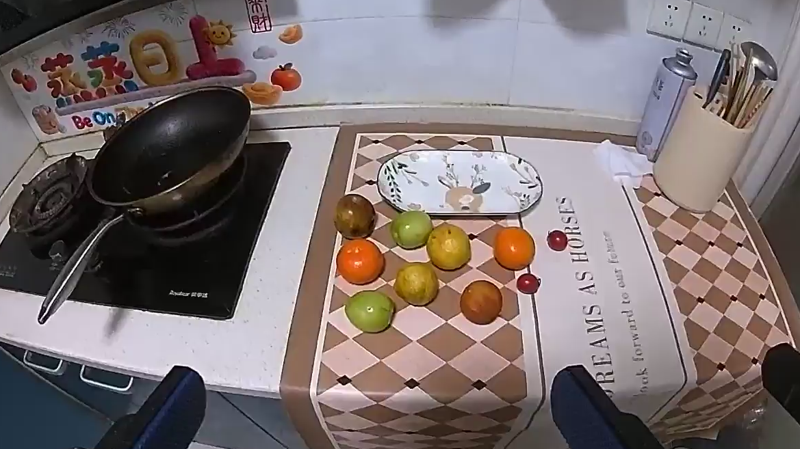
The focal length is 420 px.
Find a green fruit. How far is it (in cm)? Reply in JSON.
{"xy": [368, 310], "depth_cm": 51.8}
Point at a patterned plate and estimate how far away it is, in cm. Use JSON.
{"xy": [441, 184], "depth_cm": 70.1}
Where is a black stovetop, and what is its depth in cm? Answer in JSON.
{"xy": [197, 279], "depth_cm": 60.8}
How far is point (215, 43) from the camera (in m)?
0.709
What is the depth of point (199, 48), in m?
0.716
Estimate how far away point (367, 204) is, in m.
0.625
